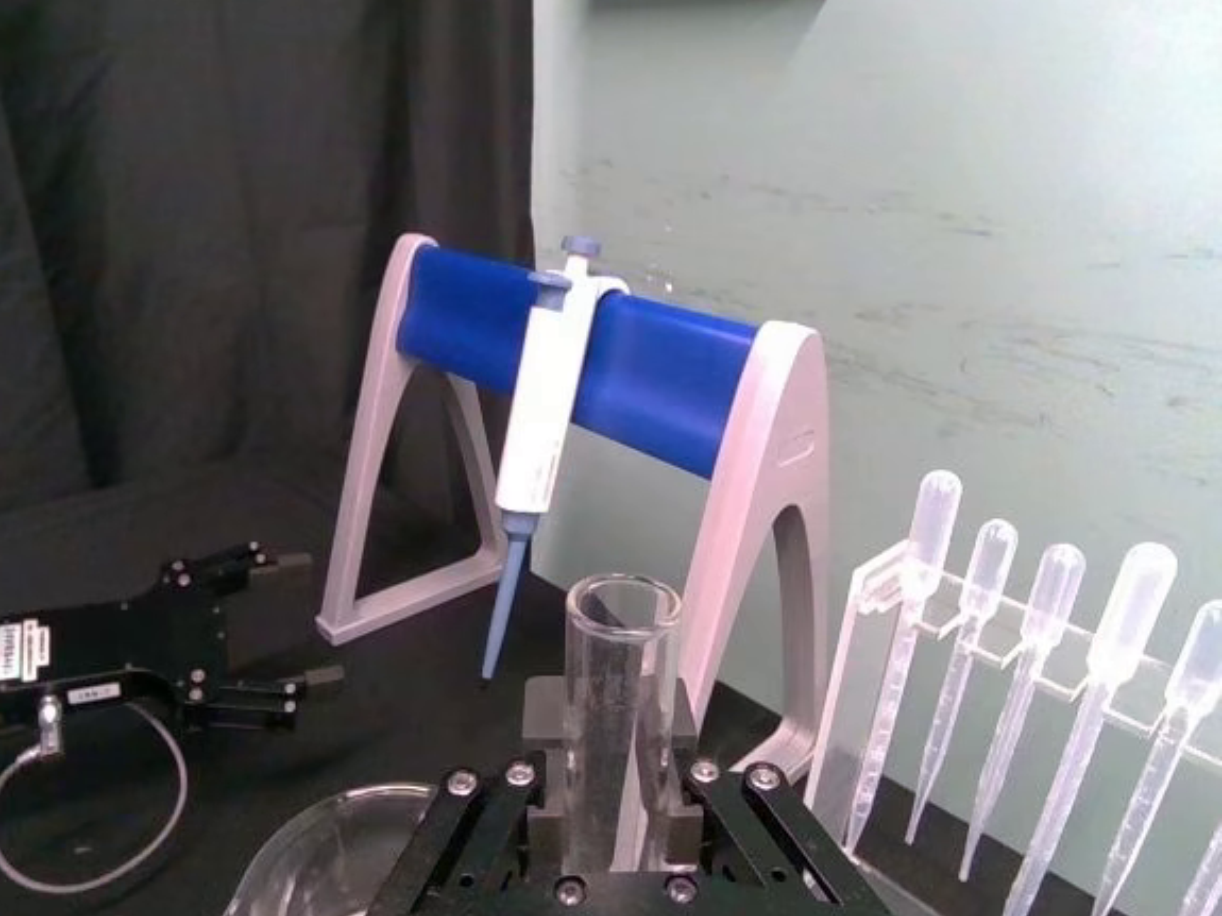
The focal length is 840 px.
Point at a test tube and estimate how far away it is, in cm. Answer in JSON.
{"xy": [619, 615], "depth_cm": 14.0}
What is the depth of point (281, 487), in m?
0.792
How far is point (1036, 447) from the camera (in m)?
0.653
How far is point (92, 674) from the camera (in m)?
0.374
